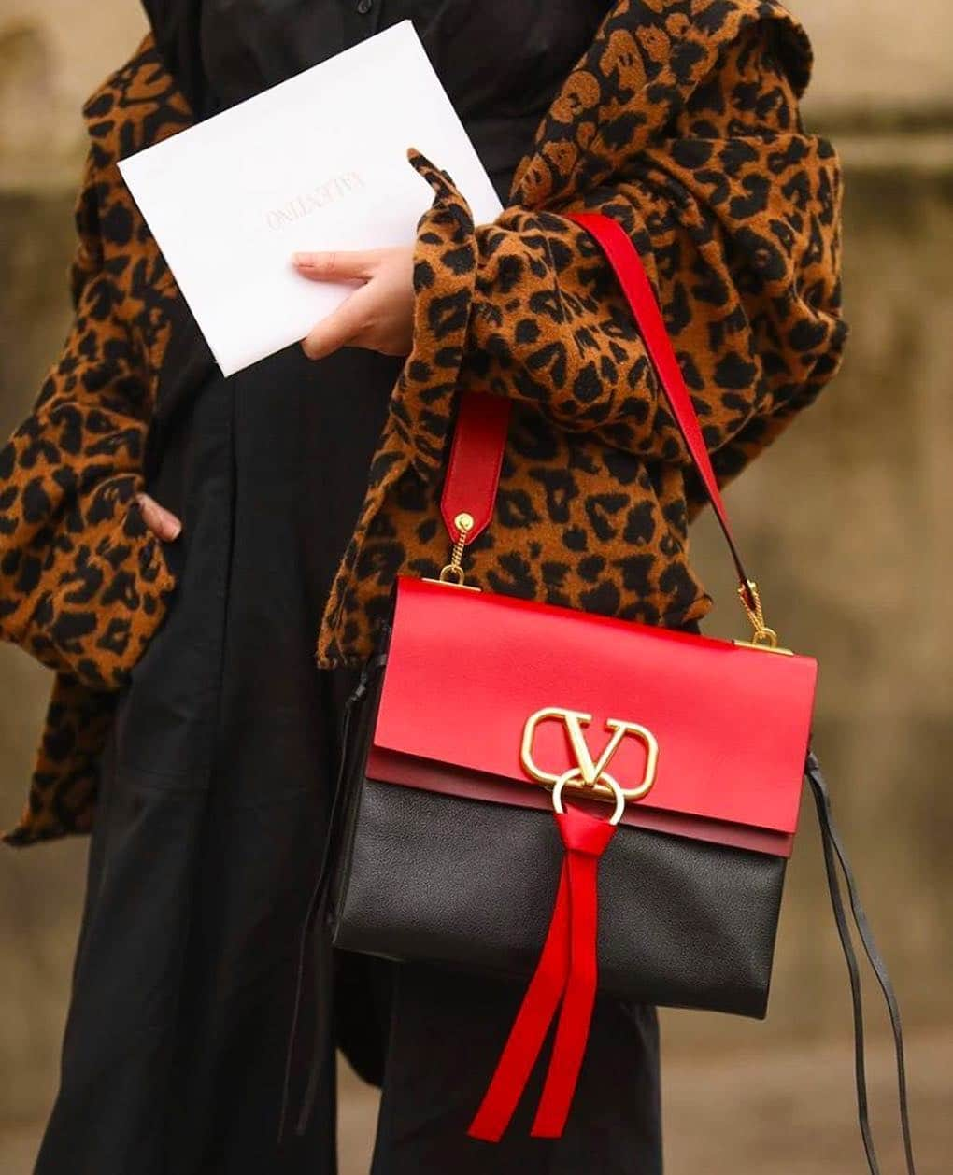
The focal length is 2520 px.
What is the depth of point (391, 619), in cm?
162.3
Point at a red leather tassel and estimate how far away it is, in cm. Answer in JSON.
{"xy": [552, 989], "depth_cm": 159.6}
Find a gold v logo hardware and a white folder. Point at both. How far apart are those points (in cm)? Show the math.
Gold v logo hardware: at (584, 757), depth ≈ 160.4 cm
White folder: at (302, 190), depth ≈ 166.0 cm
Offset across the image ≈ 41.4 cm
Depth offset = 166.0 - 160.4 = 5.6 cm
Distance = sqrt(offset across the image^2 + depth offset^2) = sqrt(41.4^2 + 5.6^2) = 41.8 cm
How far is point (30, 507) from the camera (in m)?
1.830
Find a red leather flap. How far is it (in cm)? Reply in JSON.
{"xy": [603, 679], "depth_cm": 162.5}
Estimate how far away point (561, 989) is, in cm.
160.0
